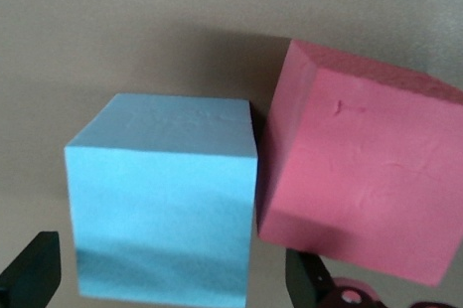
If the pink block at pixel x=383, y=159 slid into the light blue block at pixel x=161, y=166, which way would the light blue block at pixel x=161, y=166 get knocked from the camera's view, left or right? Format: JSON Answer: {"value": "left"}
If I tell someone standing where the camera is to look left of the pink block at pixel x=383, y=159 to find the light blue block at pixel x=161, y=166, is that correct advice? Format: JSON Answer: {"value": "yes"}
